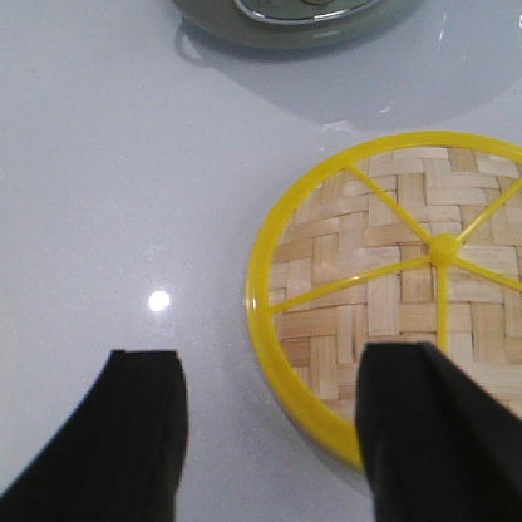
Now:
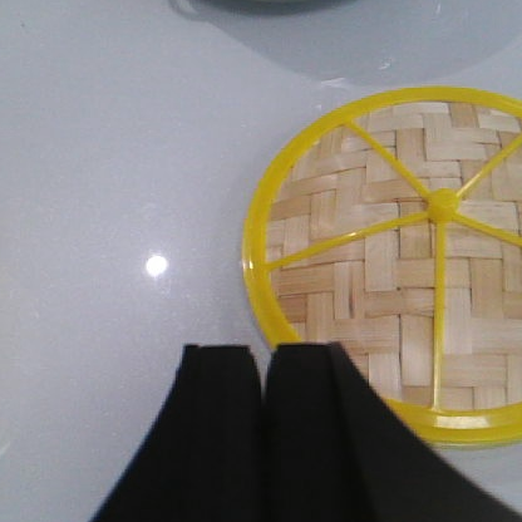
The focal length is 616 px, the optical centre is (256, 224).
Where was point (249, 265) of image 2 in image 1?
[252, 307]
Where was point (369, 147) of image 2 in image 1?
[370, 191]
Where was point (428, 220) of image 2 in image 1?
[429, 264]
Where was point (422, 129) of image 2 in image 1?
[422, 174]
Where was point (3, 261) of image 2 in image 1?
[9, 302]
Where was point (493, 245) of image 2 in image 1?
[494, 289]
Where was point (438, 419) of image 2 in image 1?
hidden
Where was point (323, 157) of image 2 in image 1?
[325, 201]
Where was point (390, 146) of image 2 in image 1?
[391, 190]
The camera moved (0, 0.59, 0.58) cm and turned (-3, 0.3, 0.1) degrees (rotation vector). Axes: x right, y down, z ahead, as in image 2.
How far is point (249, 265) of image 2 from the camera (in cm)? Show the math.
Match in image 1: (252, 307)
Lens distortion: small
Corrected for the turn = (252, 307) rotated by (3, -0.3, -0.1) degrees = (249, 274)
Disparity in y = 274 - 265 = 9 px, too small to triangulate
Depth by eye ~ 34.7 cm
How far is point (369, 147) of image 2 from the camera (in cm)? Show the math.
Match in image 1: (370, 191)
Lens distortion: small
Corrected for the turn = (370, 191) rotated by (3, -0.3, -0.1) degrees = (367, 158)
Disparity in y = 158 - 147 = 11 px
Pixels from centre = 158 - 224 = -66 px
Depth = (focal length * move down - pixels from centre * move ahead) / disparity = (616 * 0.59 - (-66) * 0.58) / 11 = (363.44 - (-38.28)) / 11 = 401.72 / 11 = 36.5 cm
